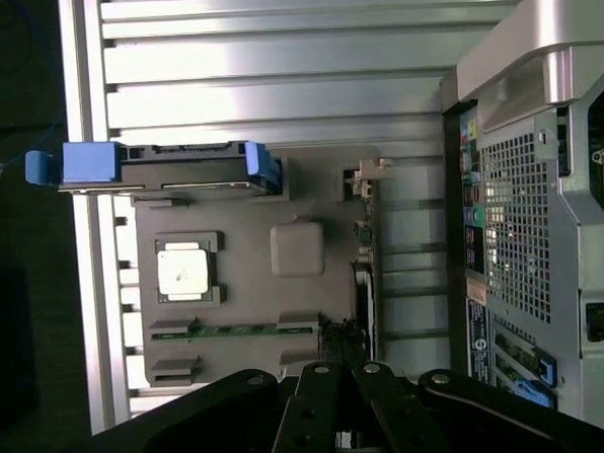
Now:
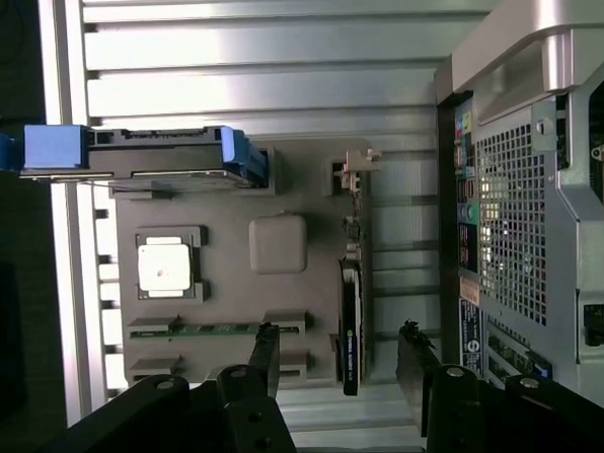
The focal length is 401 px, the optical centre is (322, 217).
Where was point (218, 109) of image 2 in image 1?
[231, 120]
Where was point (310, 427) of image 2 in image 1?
hidden
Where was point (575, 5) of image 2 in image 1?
[573, 25]
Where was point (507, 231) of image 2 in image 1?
[512, 234]
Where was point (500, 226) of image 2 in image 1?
[505, 229]
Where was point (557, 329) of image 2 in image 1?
[561, 327]
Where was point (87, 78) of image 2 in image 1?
[106, 91]
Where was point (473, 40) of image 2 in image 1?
[478, 52]
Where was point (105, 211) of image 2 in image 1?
[125, 218]
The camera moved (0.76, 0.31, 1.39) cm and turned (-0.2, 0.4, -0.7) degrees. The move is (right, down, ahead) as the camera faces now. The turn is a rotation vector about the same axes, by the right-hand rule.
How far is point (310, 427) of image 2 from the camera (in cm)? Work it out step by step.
Match in image 1: hidden, so can't triangulate
Depth by eye ~ 35.5 cm
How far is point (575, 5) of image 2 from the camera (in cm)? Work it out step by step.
Match in image 1: (573, 25)
Lens distortion: small
With the camera's turn undone = (573, 25) rotated by (0.2, -0.4, 0.7) degrees = (572, 27)
Shift in y = 27 - 5 = 22 px
Pixels from centre = 27 - 217 = -190 px
Depth = (focal length * move down - pixels from centre * move ahead) / shift = (401 * 0.31 - (-190) * 1.39) / 22 = (124.31 - (-264.1)) / 22 = 388.41 / 22 = 17.7 cm
